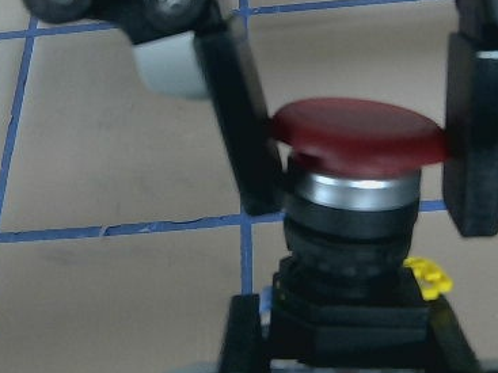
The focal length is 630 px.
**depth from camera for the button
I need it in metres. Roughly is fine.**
0.13 meters

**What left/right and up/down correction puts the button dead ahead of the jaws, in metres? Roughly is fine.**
Right by 0.00 meters, then up by 0.05 meters

